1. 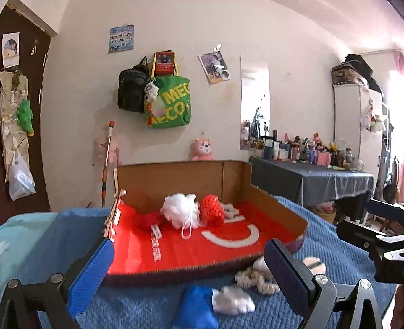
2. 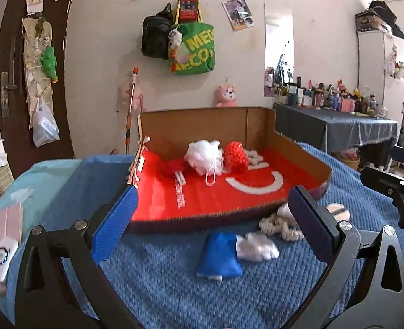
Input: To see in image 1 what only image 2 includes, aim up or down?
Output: Down
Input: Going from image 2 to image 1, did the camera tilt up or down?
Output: Up
